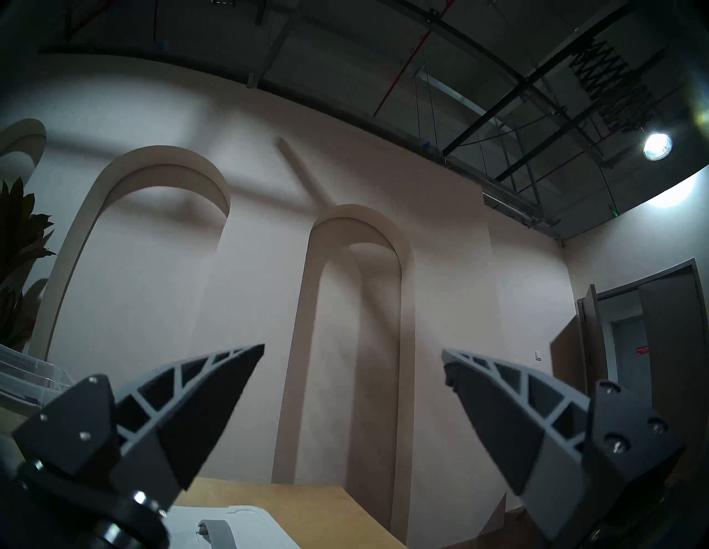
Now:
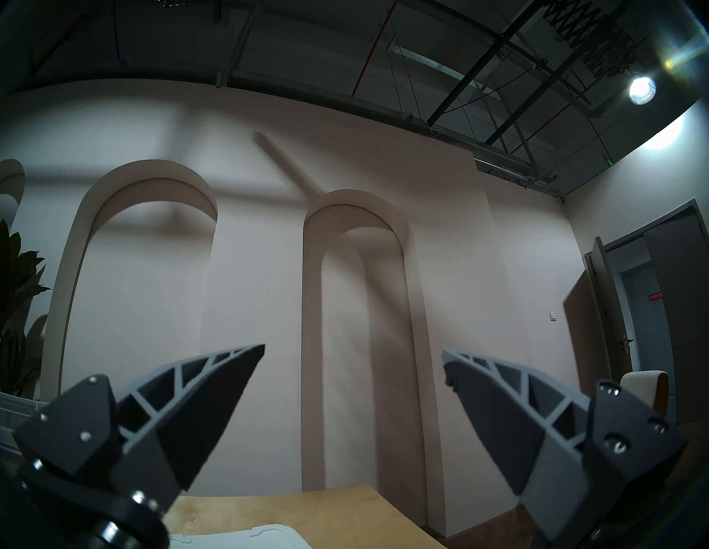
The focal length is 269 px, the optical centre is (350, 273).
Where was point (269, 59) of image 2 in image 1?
[301, 67]
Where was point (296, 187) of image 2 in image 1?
[309, 195]
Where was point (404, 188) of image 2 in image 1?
[411, 212]
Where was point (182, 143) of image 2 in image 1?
[205, 135]
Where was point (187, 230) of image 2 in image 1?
[197, 220]
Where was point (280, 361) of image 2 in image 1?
[270, 363]
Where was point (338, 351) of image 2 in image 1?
[325, 360]
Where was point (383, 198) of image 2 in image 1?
[390, 218]
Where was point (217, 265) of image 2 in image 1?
[222, 258]
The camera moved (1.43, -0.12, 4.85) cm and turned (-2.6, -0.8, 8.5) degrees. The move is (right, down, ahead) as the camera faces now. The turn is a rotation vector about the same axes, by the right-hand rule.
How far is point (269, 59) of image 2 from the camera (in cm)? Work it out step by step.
Match in image 1: (301, 67)
Lens distortion: too large to triangulate
Depth by eye ≈ 245.1 cm
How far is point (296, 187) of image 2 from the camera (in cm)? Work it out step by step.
Match in image 1: (309, 195)
Lens distortion: small
Corrected for the turn = (309, 195) rotated by (2.6, 0.8, -8.5) degrees = (300, 189)
Disparity in x = 300 - 296 = 4 px, too small to triangulate
Depth by eye ≈ 172.8 cm
